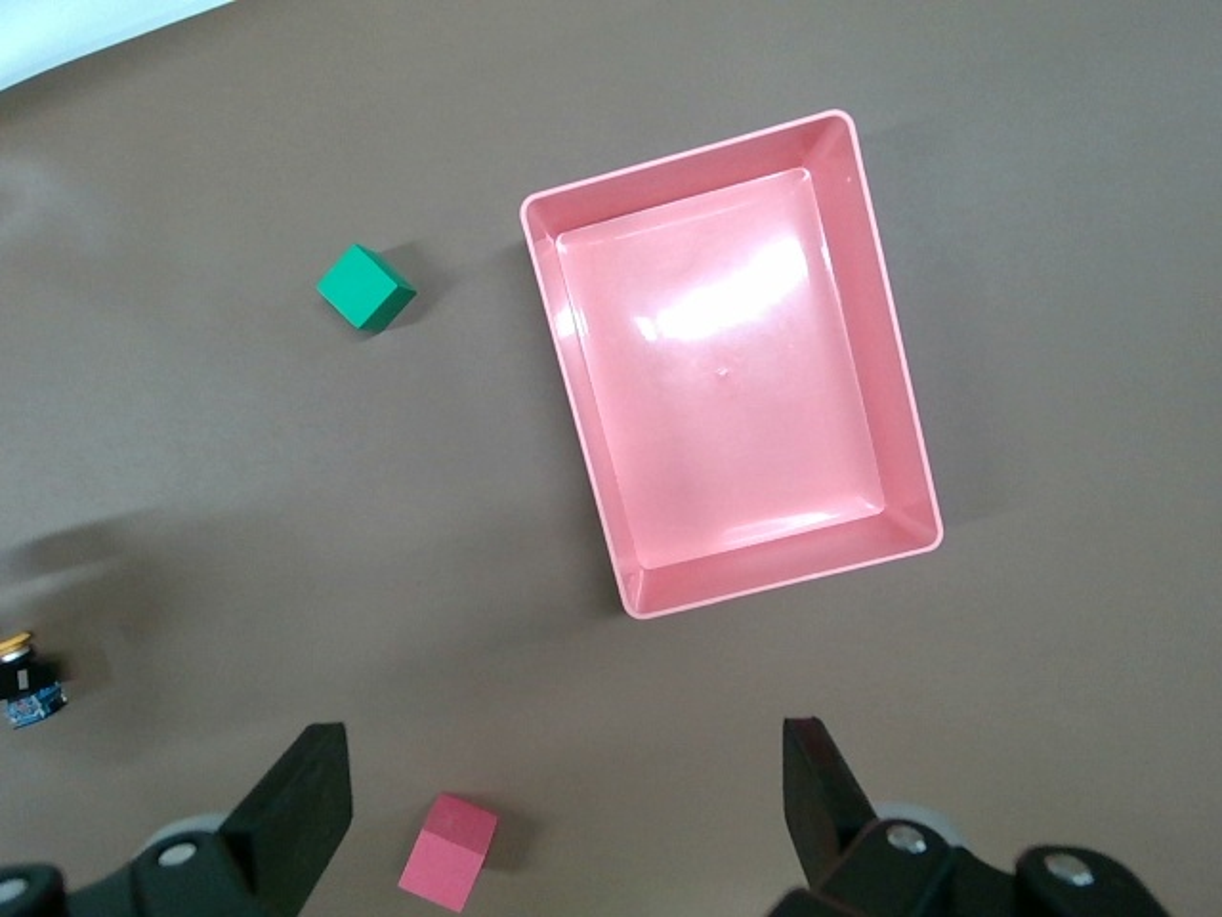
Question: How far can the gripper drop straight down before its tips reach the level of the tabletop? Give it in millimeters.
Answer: 481

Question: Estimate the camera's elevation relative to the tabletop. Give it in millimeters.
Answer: 636

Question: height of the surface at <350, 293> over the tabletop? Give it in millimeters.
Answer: 49

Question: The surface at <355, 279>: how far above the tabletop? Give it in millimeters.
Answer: 50

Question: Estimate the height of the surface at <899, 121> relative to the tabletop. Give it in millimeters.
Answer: 0

